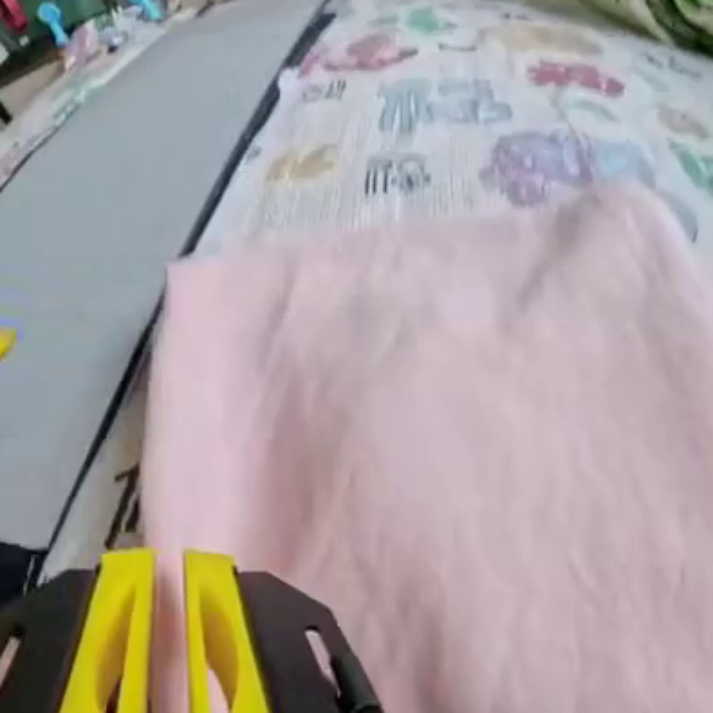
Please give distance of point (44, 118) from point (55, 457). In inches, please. About 45.8 in apart.
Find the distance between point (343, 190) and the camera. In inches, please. Somewhere near 19.3 in.
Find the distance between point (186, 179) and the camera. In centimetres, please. The camera is 53.7 cm from point (186, 179).
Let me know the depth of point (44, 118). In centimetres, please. Maybe 109.1 cm.
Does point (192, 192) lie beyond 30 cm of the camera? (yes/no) Yes.
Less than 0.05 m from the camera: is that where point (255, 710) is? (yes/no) No.
